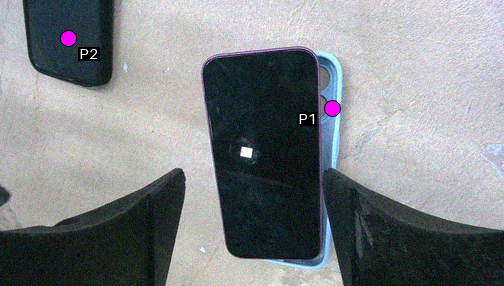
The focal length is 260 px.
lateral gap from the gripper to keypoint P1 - 4.9 centimetres to the right
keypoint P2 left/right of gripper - left
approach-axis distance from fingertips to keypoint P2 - 10.7 centimetres
